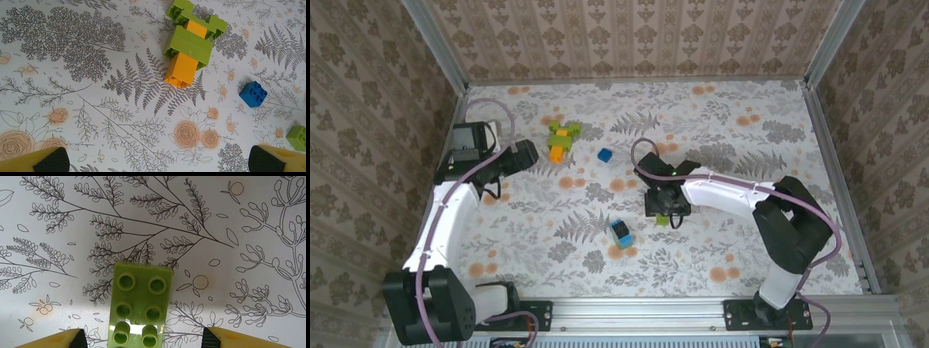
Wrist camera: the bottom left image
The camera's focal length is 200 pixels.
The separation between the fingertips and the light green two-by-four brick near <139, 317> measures 1.9 centimeters.
